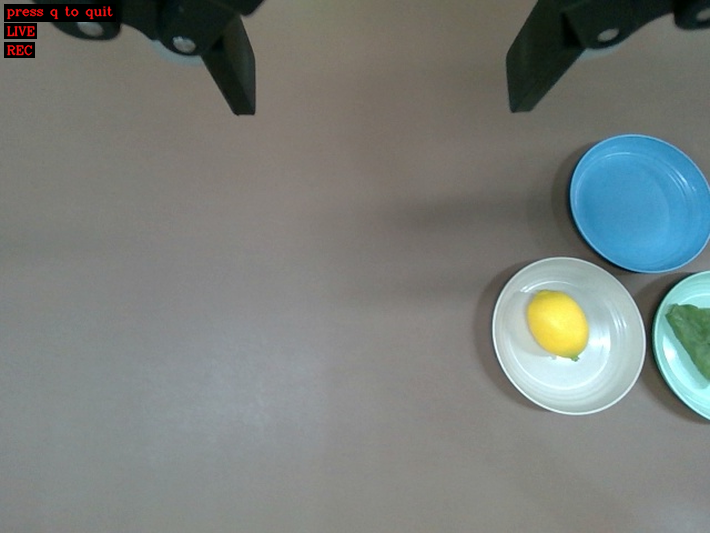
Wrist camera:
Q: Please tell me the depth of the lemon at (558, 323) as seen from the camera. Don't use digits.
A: Five hundred six millimetres
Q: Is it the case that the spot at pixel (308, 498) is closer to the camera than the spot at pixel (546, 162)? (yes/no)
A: Yes
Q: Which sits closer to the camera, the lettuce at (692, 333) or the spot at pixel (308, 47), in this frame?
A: The lettuce at (692, 333)
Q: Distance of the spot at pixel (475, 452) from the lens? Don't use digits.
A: Five hundred thirty-four millimetres
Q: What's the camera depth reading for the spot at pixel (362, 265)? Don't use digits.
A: Five hundred seventy-two millimetres
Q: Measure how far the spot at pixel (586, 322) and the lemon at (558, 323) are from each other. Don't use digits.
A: Thirty-seven millimetres
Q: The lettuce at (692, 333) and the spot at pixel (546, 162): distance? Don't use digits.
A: Two hundred ninety-two millimetres
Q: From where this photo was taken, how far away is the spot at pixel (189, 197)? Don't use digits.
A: Five hundred eighty millimetres
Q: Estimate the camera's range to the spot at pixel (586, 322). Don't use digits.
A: Five hundred eleven millimetres
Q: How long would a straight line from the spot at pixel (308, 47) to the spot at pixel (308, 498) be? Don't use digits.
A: Six hundred fourteen millimetres
